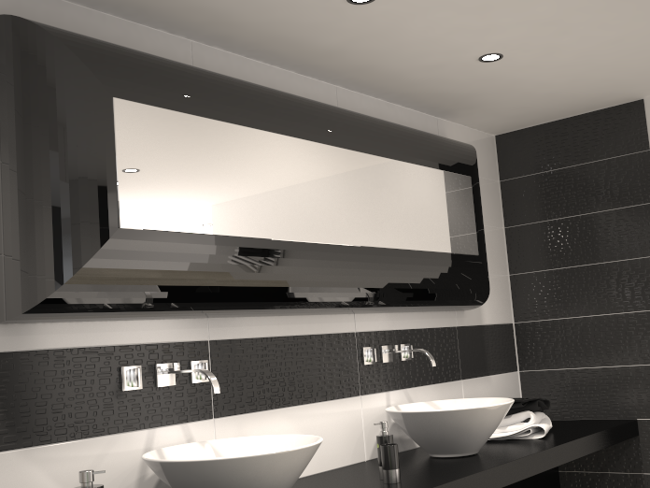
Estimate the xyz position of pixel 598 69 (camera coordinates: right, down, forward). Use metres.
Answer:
(1.27, -0.81, 3.83)

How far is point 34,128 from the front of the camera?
7.79ft

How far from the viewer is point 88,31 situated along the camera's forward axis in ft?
9.11

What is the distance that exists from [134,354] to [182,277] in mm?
326

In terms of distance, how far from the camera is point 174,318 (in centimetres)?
285

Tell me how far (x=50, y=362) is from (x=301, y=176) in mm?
1124

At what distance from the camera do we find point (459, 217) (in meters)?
3.96

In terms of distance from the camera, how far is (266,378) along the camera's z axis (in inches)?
125

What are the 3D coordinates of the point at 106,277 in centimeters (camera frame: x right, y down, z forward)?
(-63, 10, 242)

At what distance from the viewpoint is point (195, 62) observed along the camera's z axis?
3.13 metres

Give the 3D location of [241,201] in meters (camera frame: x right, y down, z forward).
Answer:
(-0.29, -0.14, 2.84)

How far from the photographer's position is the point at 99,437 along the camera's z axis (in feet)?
8.51

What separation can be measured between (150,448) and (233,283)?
60cm

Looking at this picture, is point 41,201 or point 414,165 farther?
point 414,165

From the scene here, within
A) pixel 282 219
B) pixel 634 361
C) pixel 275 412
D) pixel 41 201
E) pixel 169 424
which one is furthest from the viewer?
pixel 634 361

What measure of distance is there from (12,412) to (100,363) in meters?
0.32

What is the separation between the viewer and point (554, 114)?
4.56 metres

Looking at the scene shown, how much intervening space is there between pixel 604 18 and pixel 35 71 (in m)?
2.12

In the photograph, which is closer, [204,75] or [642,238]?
[204,75]

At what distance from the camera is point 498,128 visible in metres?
4.78

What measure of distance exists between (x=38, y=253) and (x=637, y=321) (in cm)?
317

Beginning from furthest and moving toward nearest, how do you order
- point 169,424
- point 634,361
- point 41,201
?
point 634,361 > point 169,424 > point 41,201

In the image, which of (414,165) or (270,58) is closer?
(270,58)
